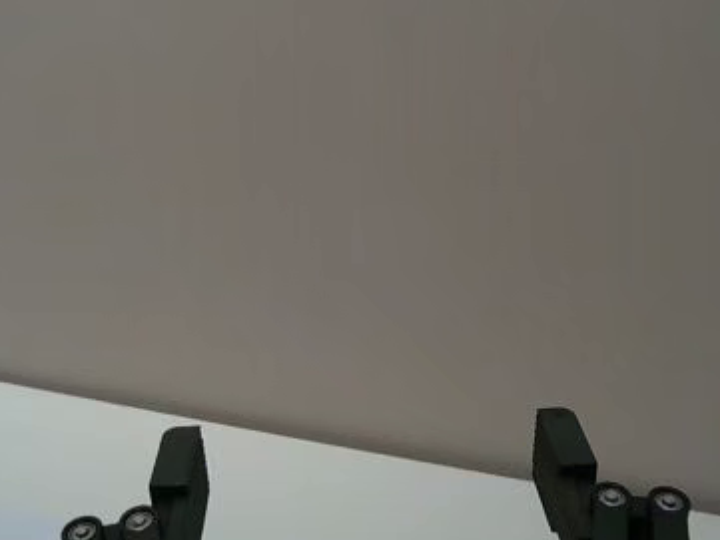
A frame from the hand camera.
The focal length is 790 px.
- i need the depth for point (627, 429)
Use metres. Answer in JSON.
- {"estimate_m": 0.406}
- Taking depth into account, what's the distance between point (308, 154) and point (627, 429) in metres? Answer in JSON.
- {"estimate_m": 0.215}
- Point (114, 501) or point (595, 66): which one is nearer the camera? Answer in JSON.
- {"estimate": "point (595, 66)"}
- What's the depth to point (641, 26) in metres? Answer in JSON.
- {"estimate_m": 0.322}
